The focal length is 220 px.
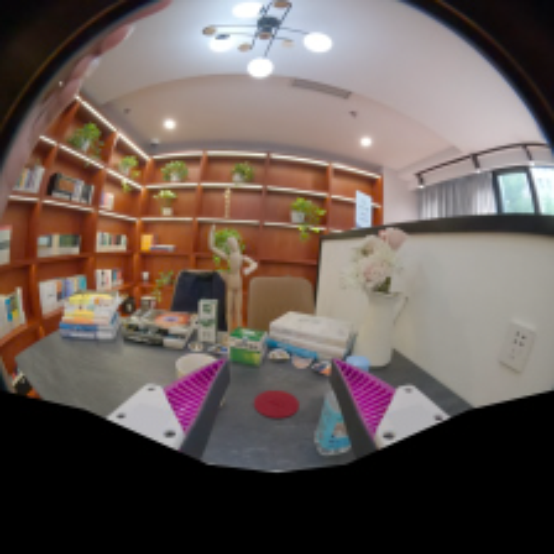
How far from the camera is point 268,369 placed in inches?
20.21

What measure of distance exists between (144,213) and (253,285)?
2.123 m

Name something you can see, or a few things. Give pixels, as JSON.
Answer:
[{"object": "white partition", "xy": [471, 310]}]

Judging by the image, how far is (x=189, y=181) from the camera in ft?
7.698

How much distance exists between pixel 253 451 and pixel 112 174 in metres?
2.483

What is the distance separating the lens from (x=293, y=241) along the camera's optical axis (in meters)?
2.679

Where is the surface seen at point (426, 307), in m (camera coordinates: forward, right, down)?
(0.516, 0.432, 0.094)

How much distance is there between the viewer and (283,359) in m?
0.573

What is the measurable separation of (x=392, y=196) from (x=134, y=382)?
3136 millimetres

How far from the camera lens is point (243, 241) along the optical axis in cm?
259.3

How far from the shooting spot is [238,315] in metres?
0.633

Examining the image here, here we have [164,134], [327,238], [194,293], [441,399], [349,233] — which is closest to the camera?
[441,399]

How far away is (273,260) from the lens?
2.651 metres

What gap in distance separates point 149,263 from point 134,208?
2.612 ft

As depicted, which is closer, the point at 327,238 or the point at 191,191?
the point at 327,238

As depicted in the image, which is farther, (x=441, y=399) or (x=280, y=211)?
(x=280, y=211)

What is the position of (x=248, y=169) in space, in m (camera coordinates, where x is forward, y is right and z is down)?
(2.306, -0.350, -1.248)

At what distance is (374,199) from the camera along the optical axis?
2685 millimetres
